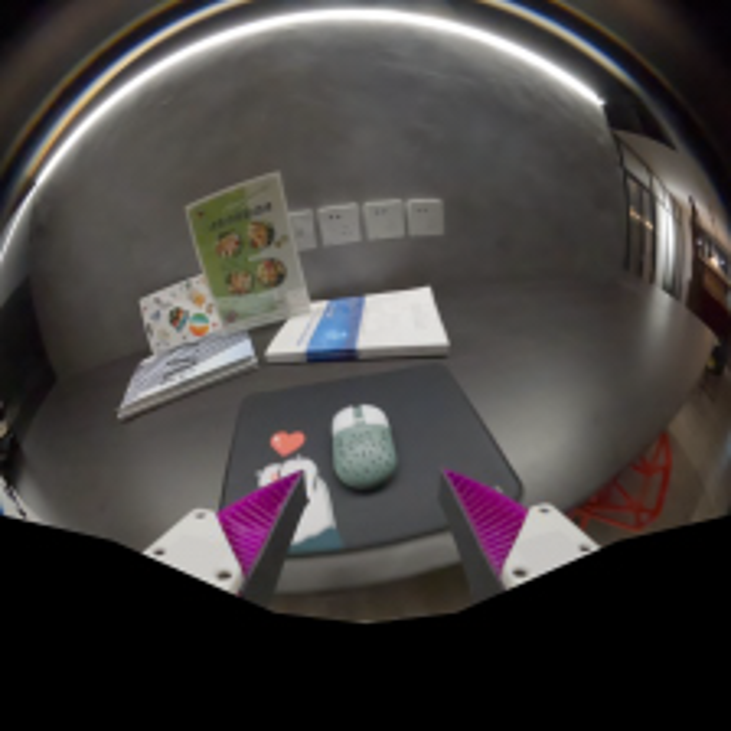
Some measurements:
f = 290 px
**Question:** which is longer irl, the mouse or the green-printed card
A. the mouse
B. the green-printed card
**Answer:** B

**Question:** i need to know: does the green-printed card go farther from the camera or closer to the camera when it's moved to the mouse?
A. farther
B. closer
**Answer:** B

**Question:** With respect to the green-printed card, is the mouse on the right or the left as seen in the photo?
A. right
B. left
**Answer:** A

**Question:** To drag the green-printed card across to the mouse, does it go up or down in the image?
A. up
B. down
**Answer:** B

